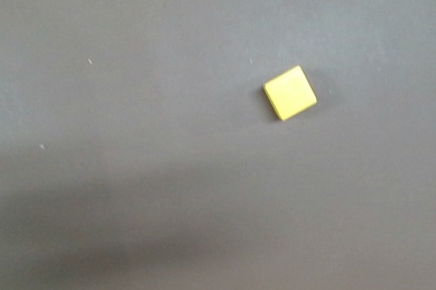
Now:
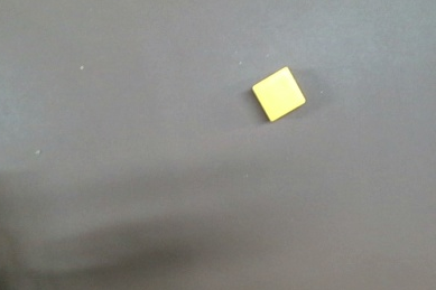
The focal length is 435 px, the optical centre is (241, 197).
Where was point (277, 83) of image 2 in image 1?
[289, 82]
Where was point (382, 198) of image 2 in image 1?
[387, 199]
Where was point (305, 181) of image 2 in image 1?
[312, 181]
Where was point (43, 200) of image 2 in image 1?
[45, 196]
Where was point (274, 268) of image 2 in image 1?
[278, 267]
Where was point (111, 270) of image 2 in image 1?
[114, 268]
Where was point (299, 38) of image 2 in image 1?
[310, 38]
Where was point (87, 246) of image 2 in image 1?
[90, 243]
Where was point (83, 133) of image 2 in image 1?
[89, 128]
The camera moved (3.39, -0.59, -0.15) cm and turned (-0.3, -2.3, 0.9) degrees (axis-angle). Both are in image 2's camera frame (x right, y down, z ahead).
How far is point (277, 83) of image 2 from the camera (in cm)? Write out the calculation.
In image 1: (289, 82)
Lens distortion: small
Without the rotation = (289, 82) rotated by (0.3, 2.3, -0.9) degrees = (305, 78)
Shift in x = 305 - 277 = 28 px
Pixels from centre = 305 - 241 = 64 px
Depth = (focal length · move right - pixels from centre · move ahead) / shift = (435 · 3.39 - 64 · (-0.15)) / 28 = (1474.65 - (-9.6)) / 28 = 1484.25 / 28 = 53.0 cm
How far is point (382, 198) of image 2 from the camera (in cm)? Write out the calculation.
In image 1: (387, 199)
Lens distortion: small
Without the rotation = (387, 199) rotated by (0.3, 2.3, -0.9) degrees = (407, 194)
Shift in x = 407 - 382 = 25 px
Pixels from centre = 407 - 241 = 166 px
Depth = (focal length · move right - pixels from centre · move ahead) / shift = (435 · 3.39 - 166 · (-0.15)) / 25 = (1474.65 - (-24.9)) / 25 = 1499.55 / 25 = 60.0 cm
